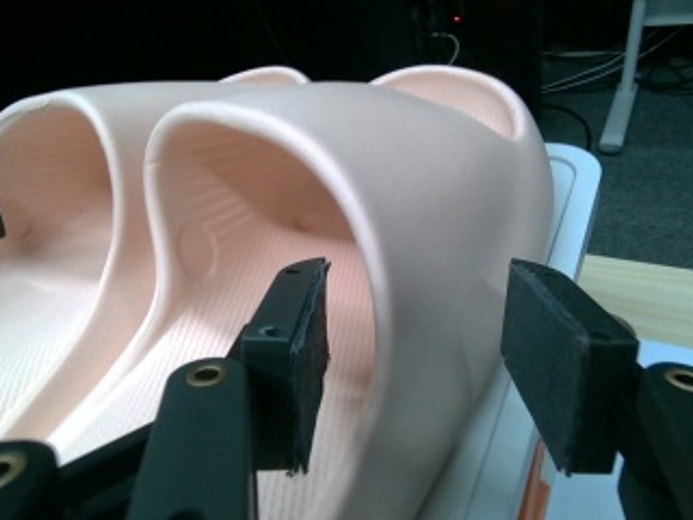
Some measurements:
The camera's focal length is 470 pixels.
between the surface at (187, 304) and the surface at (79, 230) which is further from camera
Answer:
the surface at (79, 230)
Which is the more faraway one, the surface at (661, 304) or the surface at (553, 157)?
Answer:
the surface at (661, 304)
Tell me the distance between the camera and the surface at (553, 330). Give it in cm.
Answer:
7.6 centimetres
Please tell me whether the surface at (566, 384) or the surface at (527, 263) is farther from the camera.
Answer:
the surface at (527, 263)
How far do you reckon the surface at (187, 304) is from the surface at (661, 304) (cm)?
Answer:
35.5 centimetres
